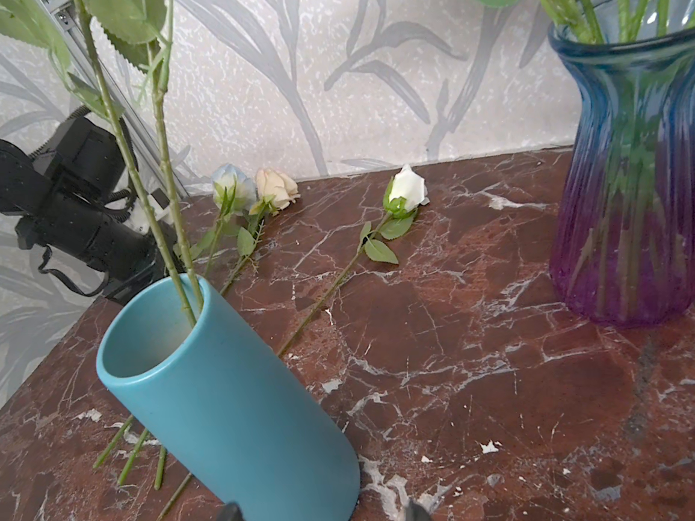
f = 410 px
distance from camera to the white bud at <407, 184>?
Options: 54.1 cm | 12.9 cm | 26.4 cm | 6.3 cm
54.1 cm
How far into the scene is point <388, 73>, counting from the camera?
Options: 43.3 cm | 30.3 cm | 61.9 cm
61.9 cm
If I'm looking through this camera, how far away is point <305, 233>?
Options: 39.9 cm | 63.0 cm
63.0 cm
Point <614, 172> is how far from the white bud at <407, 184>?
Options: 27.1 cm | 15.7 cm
27.1 cm
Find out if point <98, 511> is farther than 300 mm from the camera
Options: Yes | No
Yes
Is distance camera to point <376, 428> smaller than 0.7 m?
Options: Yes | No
Yes
